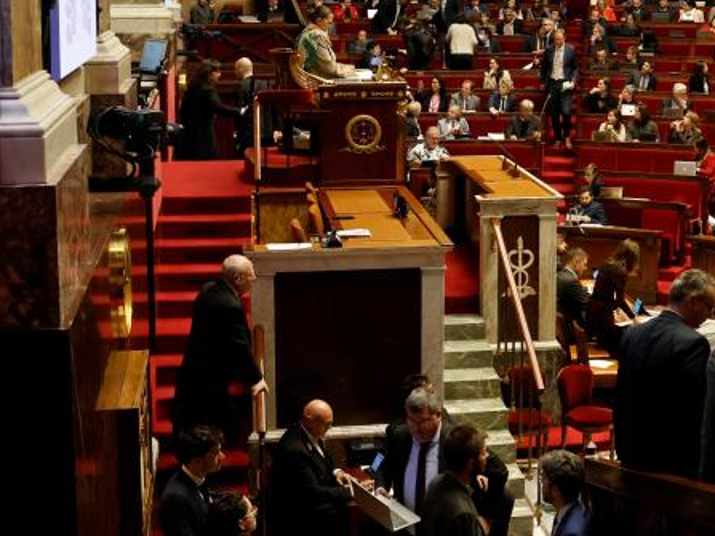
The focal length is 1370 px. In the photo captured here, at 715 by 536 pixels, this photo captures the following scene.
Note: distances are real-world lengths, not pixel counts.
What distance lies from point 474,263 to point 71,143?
9.42 m

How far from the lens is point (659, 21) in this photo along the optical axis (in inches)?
868

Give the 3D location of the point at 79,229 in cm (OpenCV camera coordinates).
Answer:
(-76, -11, 389)

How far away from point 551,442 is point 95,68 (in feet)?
19.2

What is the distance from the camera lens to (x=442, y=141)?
1636cm

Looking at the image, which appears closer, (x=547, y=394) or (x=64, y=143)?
(x=64, y=143)

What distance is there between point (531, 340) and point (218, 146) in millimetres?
5720

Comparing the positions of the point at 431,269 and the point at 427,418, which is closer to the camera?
the point at 427,418

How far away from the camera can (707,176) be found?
52.9ft

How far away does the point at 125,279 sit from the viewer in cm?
579

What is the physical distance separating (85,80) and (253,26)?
14.0 metres

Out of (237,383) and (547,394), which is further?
(547,394)

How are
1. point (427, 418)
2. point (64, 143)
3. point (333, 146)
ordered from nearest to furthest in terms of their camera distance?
point (64, 143) < point (427, 418) < point (333, 146)

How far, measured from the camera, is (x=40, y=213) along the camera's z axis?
11.3 feet

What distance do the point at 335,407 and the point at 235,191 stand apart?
2.34 metres

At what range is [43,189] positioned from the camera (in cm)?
343

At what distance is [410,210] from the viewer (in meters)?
11.8

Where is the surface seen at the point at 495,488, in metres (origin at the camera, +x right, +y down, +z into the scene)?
(0.74, 1.16, 7.36)

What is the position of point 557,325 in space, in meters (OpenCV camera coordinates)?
(1.80, 0.52, 12.25)

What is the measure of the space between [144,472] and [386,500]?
2.72 metres

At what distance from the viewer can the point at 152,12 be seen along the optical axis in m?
9.63

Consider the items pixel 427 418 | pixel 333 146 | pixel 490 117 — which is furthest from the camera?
pixel 490 117

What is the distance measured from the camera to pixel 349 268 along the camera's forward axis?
34.2 feet
